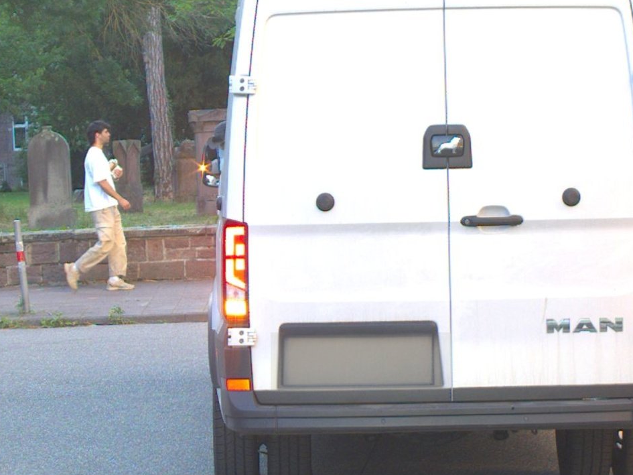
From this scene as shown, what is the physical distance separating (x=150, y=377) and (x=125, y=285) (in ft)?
30.6

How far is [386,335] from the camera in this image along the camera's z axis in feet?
30.8

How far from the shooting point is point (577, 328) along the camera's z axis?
31.0 feet

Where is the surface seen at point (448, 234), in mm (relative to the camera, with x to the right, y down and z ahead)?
(538, -14, 9369)

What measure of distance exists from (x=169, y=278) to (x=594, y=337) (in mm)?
16608

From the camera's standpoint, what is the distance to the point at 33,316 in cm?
2277

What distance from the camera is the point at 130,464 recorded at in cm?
1161

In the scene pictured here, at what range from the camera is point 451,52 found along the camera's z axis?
9.38 m

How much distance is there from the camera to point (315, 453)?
10.2m

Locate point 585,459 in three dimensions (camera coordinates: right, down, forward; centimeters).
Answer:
(122, 100, 1051)

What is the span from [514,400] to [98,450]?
3.46m

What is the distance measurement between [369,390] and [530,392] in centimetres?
66

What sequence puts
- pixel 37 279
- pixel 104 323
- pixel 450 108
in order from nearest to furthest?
pixel 450 108
pixel 104 323
pixel 37 279

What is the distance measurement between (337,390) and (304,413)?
17cm

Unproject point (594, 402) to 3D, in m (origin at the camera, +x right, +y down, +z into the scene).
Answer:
(1.13, 0.67, 9.41)

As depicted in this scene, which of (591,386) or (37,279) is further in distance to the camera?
(37,279)

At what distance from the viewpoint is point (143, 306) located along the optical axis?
2323cm

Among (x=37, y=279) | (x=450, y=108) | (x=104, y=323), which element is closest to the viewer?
(x=450, y=108)

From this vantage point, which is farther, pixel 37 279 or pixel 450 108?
pixel 37 279

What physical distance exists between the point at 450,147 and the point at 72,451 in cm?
377

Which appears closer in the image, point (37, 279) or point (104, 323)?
point (104, 323)

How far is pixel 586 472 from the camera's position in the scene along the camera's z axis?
10.5 m

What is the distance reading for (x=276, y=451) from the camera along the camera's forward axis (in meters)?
9.65
